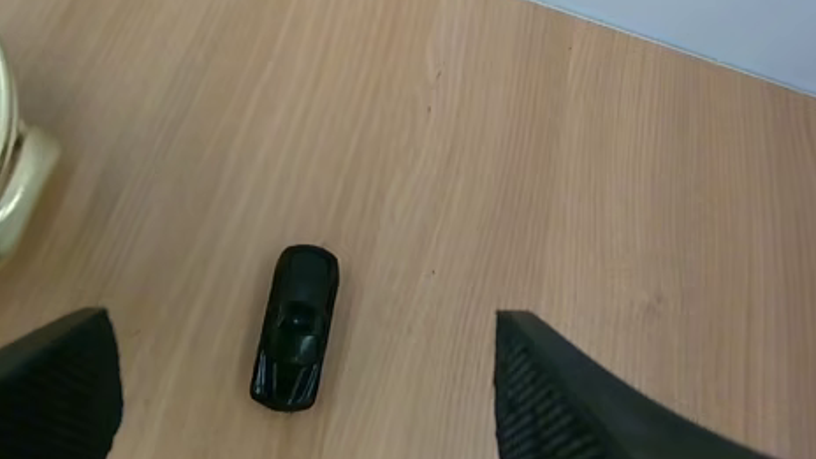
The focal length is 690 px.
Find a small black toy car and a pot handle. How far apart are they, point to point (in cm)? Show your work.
Small black toy car: at (306, 273), depth ≈ 29.3 cm
Pot handle: at (37, 153), depth ≈ 21.9 cm
Offset in the image plane ≈ 9.4 cm
Depth offset = 29.3 − 21.9 = 7.4 cm
Straight-line distance = √(offset in the image plane² + depth offset²) = √(9.4² + 7.4²) = 12.0 cm
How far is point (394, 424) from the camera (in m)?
0.292
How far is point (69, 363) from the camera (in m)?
0.101
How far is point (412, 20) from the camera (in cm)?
38.6
